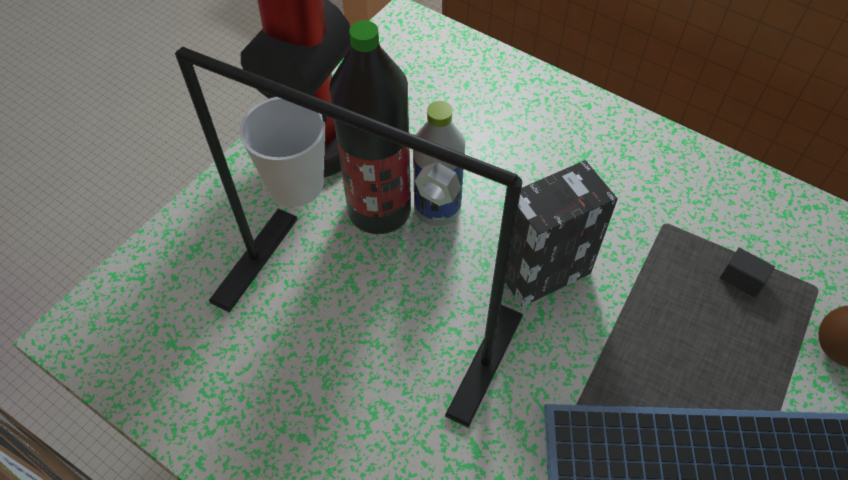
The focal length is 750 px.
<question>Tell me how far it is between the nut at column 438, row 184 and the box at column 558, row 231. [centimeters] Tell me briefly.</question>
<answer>Around 24.6 cm.</answer>
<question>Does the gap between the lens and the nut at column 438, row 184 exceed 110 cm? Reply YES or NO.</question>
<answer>NO</answer>
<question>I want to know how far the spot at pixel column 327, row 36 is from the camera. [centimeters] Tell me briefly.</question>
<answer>Around 91.3 cm.</answer>
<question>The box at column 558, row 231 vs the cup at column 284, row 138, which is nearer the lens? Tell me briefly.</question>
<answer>The cup, by the look of it.</answer>
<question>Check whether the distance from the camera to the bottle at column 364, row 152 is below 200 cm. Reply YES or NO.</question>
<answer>YES</answer>
